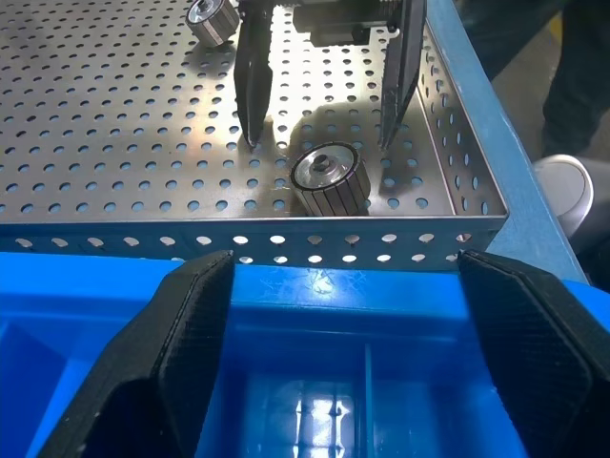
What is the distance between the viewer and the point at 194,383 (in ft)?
0.24

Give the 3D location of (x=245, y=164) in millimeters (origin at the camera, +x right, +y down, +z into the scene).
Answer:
(-34, -39, 214)

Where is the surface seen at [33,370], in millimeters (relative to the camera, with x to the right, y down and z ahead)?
(-91, 46, 124)

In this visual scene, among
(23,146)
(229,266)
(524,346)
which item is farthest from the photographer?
(23,146)

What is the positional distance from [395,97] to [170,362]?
0.17 metres

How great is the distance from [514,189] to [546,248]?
1.71 inches

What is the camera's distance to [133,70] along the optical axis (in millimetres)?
274

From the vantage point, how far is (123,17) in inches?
12.77

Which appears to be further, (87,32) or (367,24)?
(87,32)

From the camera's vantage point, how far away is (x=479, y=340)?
9.1cm

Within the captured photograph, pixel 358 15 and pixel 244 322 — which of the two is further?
pixel 358 15

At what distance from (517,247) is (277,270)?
14.1cm

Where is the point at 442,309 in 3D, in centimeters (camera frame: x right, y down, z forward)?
(3.7, 2.1, 10.1)

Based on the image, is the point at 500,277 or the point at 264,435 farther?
the point at 264,435

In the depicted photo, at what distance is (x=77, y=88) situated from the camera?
10.32 inches

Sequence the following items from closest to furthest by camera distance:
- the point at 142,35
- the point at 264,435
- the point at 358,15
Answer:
the point at 264,435, the point at 358,15, the point at 142,35

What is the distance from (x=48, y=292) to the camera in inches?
4.09

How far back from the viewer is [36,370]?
125 millimetres

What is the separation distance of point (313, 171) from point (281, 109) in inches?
3.31

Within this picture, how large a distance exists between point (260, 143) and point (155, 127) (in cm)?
7.0

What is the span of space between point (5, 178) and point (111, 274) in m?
0.16

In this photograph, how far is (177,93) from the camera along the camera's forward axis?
0.839 feet

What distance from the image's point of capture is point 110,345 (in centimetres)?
6.4
